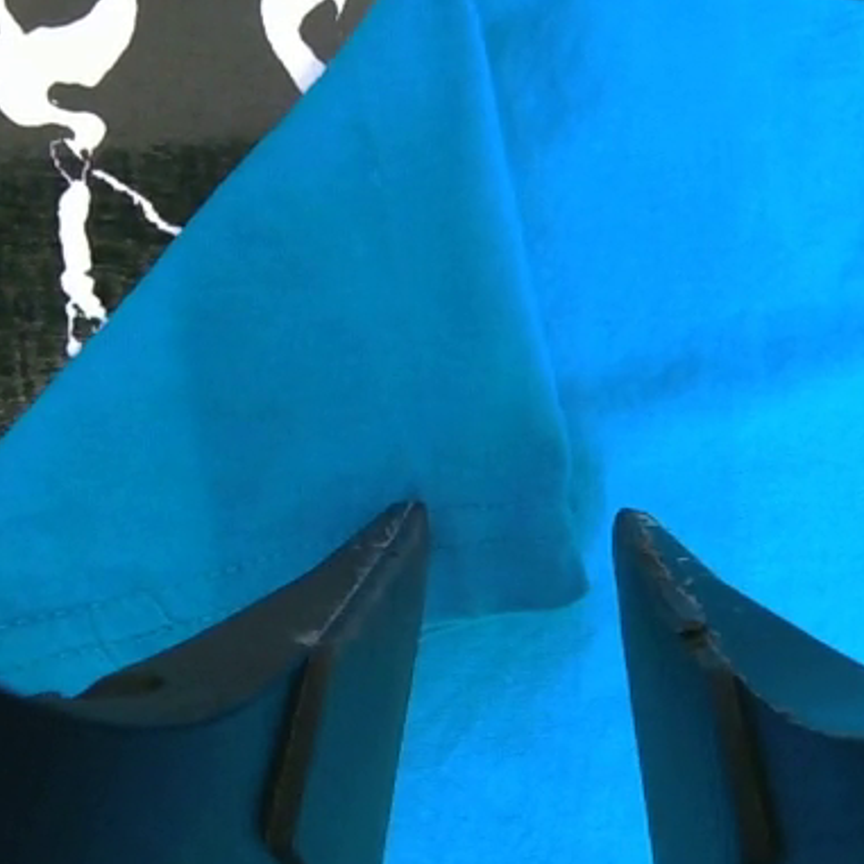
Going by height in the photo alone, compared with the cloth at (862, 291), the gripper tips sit lower.
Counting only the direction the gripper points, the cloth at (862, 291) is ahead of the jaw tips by 2 inches.
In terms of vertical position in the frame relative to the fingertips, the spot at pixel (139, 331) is further up.
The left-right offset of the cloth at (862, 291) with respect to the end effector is 3 inches to the right.
